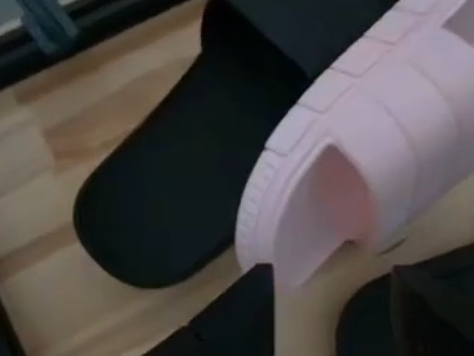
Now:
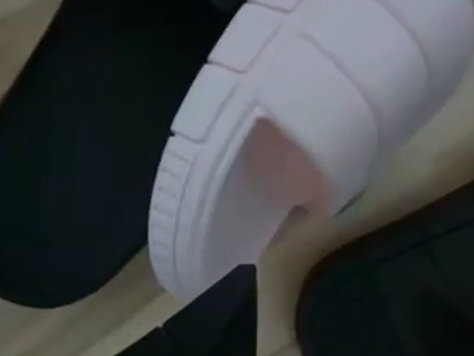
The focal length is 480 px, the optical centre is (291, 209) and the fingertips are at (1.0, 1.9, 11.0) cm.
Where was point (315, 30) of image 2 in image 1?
[376, 90]
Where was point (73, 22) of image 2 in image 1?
[197, 80]
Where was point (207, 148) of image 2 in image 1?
[289, 160]
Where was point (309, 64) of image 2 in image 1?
[369, 112]
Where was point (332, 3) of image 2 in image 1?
[391, 74]
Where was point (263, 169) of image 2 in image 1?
[328, 194]
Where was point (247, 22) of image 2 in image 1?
[327, 81]
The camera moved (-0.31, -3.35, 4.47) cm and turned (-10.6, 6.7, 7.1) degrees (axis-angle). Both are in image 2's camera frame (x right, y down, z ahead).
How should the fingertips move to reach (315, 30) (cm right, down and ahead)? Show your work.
Same point in image 1: (376, 90)
Lens distortion: small
Corrected for the turn = (376, 90) rotated by (10.6, -6.7, -7.1) degrees = (301, -15)
Parallax in y = -15 − 30 = -45 px
Pixels from centre = -15 − 209 = -224 px
Depth = (focal length × move down − pixels from centre × move ahead) ÷ parallax = (480 × (-3.35) − (-224) × 4.47) ÷ (-45) = (-1608 − (-1001.28)) ÷ (-45) = -606.72 ÷ (-45) = 13.5 cm
Right of the camera = (x − centre x) × depth ÷ focal length = (315 − 291) × 13.5 ÷ 480 = 0.7 cm
Down from the camera = (y − centre y) × depth ÷ focal length = (30 − 209) × 13.5 ÷ 480 = -5.0 cm
Offset = (right, down, depth) − fingertips = (0.7, -5.0, 13.5) − (1.0, 1.9, 11.0) = (-0.3, -6.9, 2.5) cm
Between the fingers? no
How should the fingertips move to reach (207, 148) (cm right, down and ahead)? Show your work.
Same point in image 1: (289, 160)
Lens distortion: small
Corrected for the turn = (289, 160) rotated by (10.6, -6.7, -7.1) degrees = (219, 71)
Parallax in y = 71 − 148 = -77 px
Pixels from centre = 71 − 209 = -138 px
Depth = (focal length × move down − pixels from centre × move ahead) ÷ parallax = (480 × (-3.35) − (-138) × 4.47) ÷ (-77) = (-1608 − (-616.86)) ÷ (-77) = -991.14 ÷ (-77) = 12.9 cm
Right of the camera = (x − centre x) × depth ÷ focal length = (207 − 291) × 12.9 ÷ 480 = -2.3 cm
Down from the camera = (y − centre y) × depth ÷ focal length = (148 − 209) × 12.9 ÷ 480 = -1.6 cm
Offset = (right, down, depth) − fingertips = (-2.3, -1.6, 12.9) − (1.0, 1.9, 11.0) = (-3.3, -3.5, 1.9) cm
Between the fingers? no
